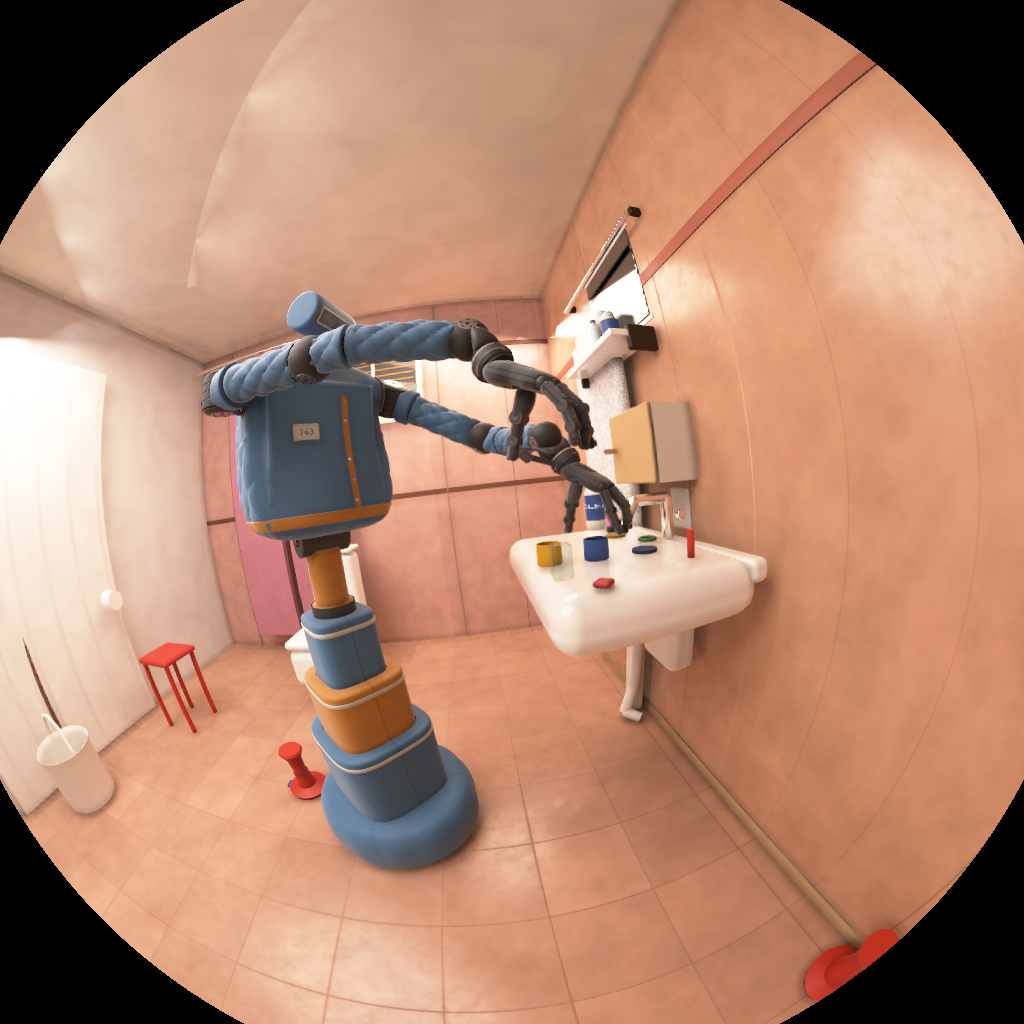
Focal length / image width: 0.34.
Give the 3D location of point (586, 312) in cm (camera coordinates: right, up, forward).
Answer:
(40.6, 108.8, 165.8)

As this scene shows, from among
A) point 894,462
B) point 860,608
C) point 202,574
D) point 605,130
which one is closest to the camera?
point 894,462

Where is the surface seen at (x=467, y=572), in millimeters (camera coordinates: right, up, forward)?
(-334, -454, 2576)

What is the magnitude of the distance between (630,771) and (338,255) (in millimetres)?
2996

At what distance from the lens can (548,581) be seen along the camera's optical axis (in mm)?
777

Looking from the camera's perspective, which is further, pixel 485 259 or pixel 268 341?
pixel 268 341

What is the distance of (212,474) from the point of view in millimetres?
2250

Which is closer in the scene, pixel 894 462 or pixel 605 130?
pixel 894 462

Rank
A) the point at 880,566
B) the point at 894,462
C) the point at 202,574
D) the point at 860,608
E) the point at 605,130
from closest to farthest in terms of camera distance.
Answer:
the point at 894,462 < the point at 880,566 < the point at 860,608 < the point at 605,130 < the point at 202,574

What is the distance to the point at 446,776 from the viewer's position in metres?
0.918

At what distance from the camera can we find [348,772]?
678mm

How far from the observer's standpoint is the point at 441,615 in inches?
101.38

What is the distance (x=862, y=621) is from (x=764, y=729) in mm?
471

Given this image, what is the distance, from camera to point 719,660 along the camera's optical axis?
3.009ft

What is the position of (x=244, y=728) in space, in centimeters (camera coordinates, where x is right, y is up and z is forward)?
(-149.2, -120.7, 126.5)

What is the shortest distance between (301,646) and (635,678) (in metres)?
1.699

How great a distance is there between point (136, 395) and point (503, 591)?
3291 millimetres

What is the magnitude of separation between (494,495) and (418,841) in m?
2.186

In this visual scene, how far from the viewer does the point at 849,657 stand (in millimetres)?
434

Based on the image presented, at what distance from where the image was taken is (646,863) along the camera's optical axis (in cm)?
60.5

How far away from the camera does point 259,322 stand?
1920 millimetres

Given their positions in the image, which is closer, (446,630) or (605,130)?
(605,130)

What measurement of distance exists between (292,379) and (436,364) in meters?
2.111
